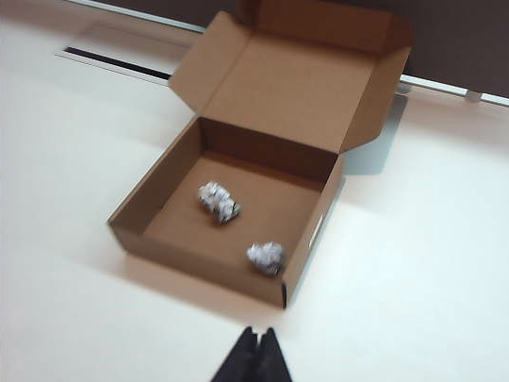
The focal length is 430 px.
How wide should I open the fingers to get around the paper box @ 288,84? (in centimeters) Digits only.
22.5
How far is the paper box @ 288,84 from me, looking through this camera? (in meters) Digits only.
0.585
